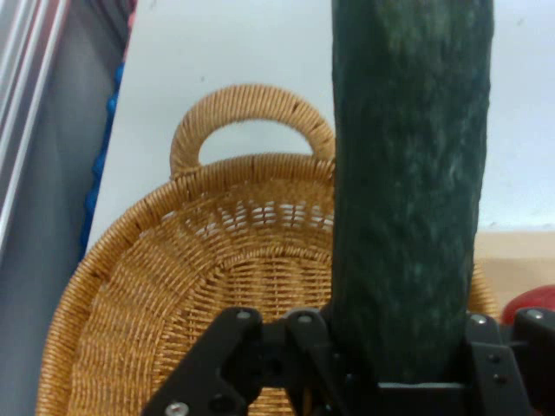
Find a cucumber and give the pixel.
408,173
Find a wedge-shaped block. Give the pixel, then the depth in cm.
This image doesn't seem to have a wedge-shaped block in it.
Camera distance of the basket at 173,286 in cm? Tell me briefly.
Looks like 39.0 cm.
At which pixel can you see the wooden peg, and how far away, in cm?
I can't find the wooden peg in this picture.
